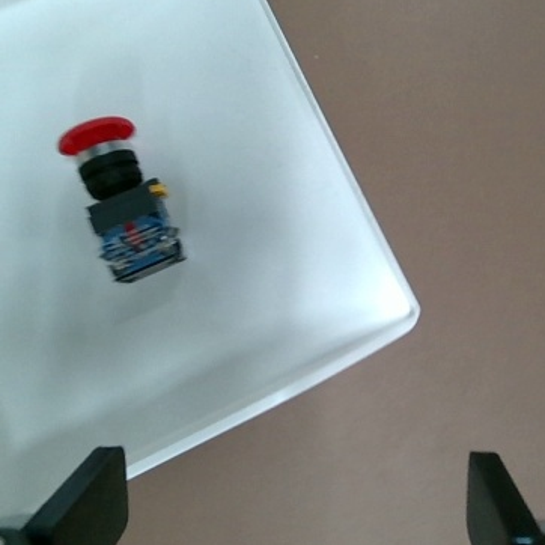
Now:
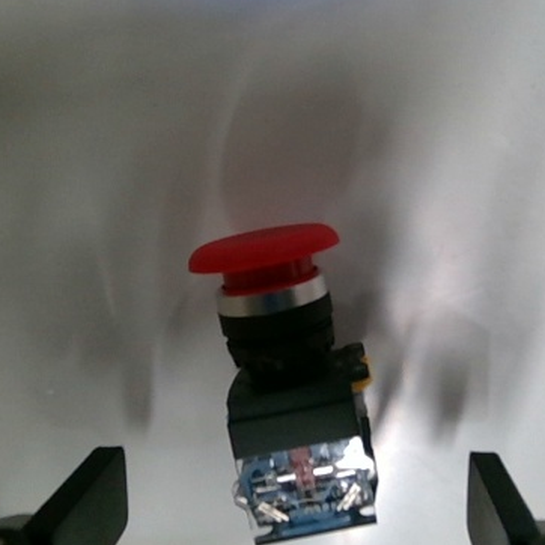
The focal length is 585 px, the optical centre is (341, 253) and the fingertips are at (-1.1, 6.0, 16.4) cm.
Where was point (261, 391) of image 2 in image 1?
[103, 198]
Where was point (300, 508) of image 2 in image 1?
[135, 254]
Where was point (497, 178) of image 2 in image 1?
[221, 92]
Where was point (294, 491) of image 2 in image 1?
[130, 246]
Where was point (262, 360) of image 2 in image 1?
[101, 181]
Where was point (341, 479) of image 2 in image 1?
[155, 234]
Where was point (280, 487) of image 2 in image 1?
[122, 245]
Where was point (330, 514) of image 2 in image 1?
[152, 255]
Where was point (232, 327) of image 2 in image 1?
[83, 169]
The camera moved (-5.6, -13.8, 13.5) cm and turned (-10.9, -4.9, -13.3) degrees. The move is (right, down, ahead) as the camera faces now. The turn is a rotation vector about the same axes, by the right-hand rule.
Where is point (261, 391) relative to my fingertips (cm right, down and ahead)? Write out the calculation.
In image 1: (103, 198)
Lens distortion: small
With the camera's turn undone = (103, 198) rotated by (10.9, 4.9, 13.3) degrees = (182, 37)
Parallax in y = 37 − 391 = -354 px
Pixels from centre = 37 − 253 = -216 px
Depth = (focal length × move down − pixels from centre × move ahead) ÷ parallax = (585 × (-13.8) − (-216) × 13.5) ÷ (-354) = (-8073 − (-2916)) ÷ (-354) = -5157 ÷ (-354) = 14.6 cm
Right of the camera = (x − centre x) × depth ÷ focal length = (261 − 341) × 14.6 ÷ 585 = -2.0 cm
Down from the camera = (y − centre y) × depth ÷ focal length = (391 − 253) × 14.6 ÷ 585 = 3.4 cm
From the fingertips = (right, down, depth) − fingertips = (-2.0, 3.4, 14.6) − (-1.1, 6.0, 16.4) = (-0.9, -2.6, -1.8) cm
Between the fingers? no
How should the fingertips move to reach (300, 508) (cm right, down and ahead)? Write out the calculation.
In image 1: (135, 254)
Lens distortion: small
With the camera's turn undone = (135, 254) rotated by (10.9, 4.9, 13.3) degrees = (203, 102)
Parallax in y = 102 − 508 = -406 px
Pixels from centre = 102 − 253 = -151 px
Depth = (focal length × move down − pixels from centre × move ahead) ÷ parallax = (585 × (-13.8) − (-151) × 13.5) ÷ (-406) = (-8073 − (-2038.5)) ÷ (-406) = -6034.5 ÷ (-406) = 14.9 cm
Right of the camera = (x − centre x) × depth ÷ focal length = (300 − 341) × 14.9 ÷ 585 = -1.0 cm
Down from the camera = (y − centre y) × depth ÷ focal length = (508 − 253) × 14.9 ÷ 585 = 6.5 cm
From the fingertips = (right, down, depth) − fingertips = (-1.0, 6.5, 14.9) − (-1.1, 6.0, 16.4) = (0.1, 0.5, -1.5) cm
Between the fingers? yes
